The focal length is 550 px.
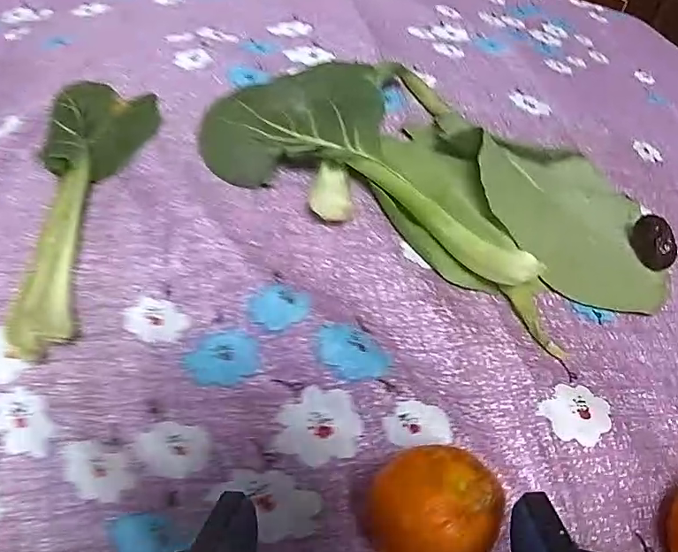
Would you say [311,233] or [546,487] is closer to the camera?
[546,487]

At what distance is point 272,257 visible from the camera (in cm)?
18.9

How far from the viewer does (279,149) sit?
21.6 centimetres

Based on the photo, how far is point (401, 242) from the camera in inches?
7.94

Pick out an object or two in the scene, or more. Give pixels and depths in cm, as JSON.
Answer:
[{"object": "single stalk", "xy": [69, 208], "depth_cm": 18.7}, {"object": "dark date", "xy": [654, 241], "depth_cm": 21.2}]

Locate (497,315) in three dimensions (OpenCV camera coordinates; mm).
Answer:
(55, 13, 182)

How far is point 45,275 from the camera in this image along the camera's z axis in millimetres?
167

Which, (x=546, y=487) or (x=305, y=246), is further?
(x=305, y=246)

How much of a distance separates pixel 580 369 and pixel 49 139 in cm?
23.1

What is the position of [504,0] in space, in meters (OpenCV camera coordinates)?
(0.140, -0.254, 0.430)

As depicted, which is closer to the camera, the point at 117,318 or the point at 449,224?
the point at 117,318

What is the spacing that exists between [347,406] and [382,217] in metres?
0.084

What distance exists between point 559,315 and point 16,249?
0.672 ft

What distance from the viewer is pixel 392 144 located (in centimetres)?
23.2

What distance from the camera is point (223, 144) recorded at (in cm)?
22.3

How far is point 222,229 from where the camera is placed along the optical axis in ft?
0.642

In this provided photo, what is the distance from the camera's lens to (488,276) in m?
0.185

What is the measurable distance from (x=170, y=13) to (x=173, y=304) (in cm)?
25.7
